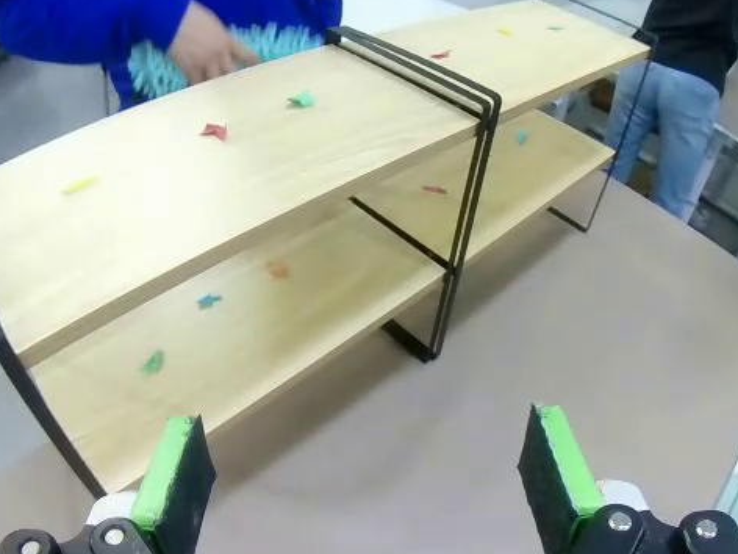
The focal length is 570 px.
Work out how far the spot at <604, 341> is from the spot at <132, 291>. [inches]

They're about 25.5 in apart.

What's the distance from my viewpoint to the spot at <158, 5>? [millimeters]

Approximately 598 mm.

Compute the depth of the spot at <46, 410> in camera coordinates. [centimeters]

The spot at <46, 410> sits about 29.0 cm away.

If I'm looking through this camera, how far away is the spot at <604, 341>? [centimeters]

Maybe 74.7 cm.

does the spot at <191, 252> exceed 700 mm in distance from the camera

No

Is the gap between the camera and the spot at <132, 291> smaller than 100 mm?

No

